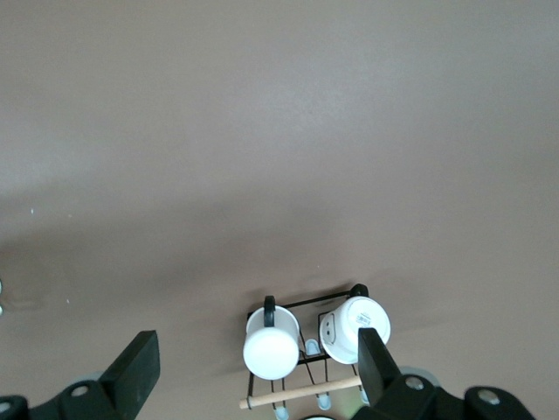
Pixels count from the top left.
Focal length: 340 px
Query: What depth does the camera see pixel [213, 17] at?
Result: 56 centimeters.
Query: If you stretched a string from pixel [295, 384] straight to pixel [213, 17], how long would it be?
Result: 68 centimeters.
Query: What's the depth of pixel [368, 179] in this frame?
Result: 62 centimeters.
Query: how far between pixel [472, 241] and pixel [226, 61]
Result: 56 centimeters.
Query: Find the distance between pixel [65, 383] and the camera.
Result: 69 centimeters.
Query: Pixel [368, 179] is how far from pixel [65, 383]?
Result: 74 centimeters.
Query: How much distance separates the camera from pixel [472, 241]?
Result: 65 centimeters.
